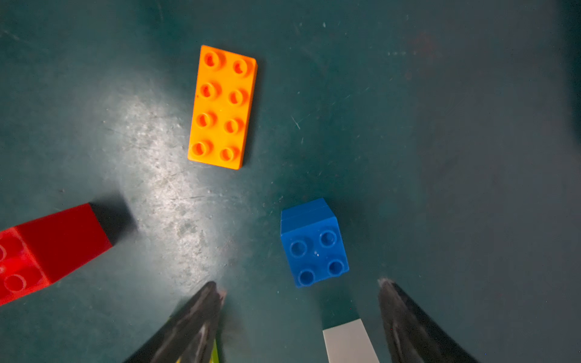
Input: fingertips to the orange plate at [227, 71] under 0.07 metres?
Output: nope
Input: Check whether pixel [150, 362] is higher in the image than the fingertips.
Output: nope
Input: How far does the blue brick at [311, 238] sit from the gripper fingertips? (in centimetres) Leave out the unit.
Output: 2.8
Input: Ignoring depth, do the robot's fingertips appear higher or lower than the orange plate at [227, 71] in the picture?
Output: lower
